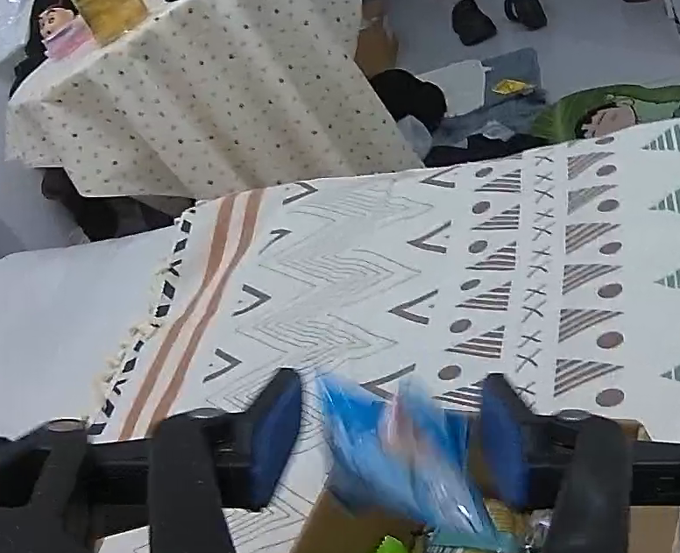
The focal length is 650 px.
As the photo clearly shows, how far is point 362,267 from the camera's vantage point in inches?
23.63

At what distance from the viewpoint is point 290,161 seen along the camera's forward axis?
2.914 feet

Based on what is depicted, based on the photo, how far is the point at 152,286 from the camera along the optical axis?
74.8 centimetres

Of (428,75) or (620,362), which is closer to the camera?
(620,362)

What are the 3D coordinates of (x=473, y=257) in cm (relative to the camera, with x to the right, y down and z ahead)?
(11.2, -1.6, 54.1)

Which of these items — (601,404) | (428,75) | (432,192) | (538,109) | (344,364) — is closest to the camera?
(601,404)

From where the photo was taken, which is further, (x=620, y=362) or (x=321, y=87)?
(x=321, y=87)

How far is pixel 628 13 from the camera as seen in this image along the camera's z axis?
156.3 centimetres

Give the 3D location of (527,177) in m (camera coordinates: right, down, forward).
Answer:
(0.169, -0.088, 0.568)

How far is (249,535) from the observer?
16.79 inches

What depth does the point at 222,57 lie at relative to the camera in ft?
2.61

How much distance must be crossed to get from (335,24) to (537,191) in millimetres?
519

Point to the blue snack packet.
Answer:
(406, 469)

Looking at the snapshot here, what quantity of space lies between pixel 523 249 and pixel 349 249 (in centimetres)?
18.1

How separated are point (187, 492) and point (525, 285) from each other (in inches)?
17.24

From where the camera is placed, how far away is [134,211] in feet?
4.62

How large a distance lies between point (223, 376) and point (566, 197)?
0.34m

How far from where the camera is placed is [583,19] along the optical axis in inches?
65.25
